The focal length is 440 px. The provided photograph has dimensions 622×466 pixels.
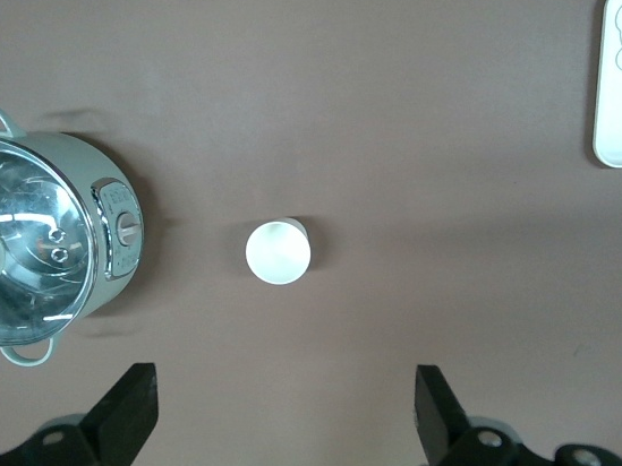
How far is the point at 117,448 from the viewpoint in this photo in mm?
124

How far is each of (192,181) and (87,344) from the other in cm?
30.0

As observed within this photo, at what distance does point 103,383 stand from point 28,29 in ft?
1.672

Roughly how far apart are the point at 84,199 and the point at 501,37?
52.6cm

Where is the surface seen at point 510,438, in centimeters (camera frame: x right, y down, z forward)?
(4.8, 4.9, 10.5)

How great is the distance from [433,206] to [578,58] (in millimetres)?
251

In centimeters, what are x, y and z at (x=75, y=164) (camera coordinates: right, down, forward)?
(-26.9, -7.8, 49.8)

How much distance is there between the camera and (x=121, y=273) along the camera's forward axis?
540 millimetres

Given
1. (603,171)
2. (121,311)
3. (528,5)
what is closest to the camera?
(528,5)

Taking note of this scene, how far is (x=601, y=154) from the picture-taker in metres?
0.541

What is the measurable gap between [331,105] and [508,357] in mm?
428

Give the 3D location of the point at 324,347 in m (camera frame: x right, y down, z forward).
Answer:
(0.019, 0.165, 0.634)

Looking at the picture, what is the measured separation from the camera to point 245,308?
629mm

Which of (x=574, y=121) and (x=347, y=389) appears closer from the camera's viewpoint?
(x=574, y=121)

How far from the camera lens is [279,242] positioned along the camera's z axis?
516 millimetres

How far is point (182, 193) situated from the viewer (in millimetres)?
599

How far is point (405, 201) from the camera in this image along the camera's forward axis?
1.907 feet

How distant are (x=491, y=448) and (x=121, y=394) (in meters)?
0.100

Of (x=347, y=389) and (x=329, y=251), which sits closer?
(x=329, y=251)

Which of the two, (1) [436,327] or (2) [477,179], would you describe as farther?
(1) [436,327]

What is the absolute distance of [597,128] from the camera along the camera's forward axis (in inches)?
21.18

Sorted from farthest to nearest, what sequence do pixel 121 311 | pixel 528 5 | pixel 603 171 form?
1. pixel 121 311
2. pixel 603 171
3. pixel 528 5

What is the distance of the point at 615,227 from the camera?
0.570 metres
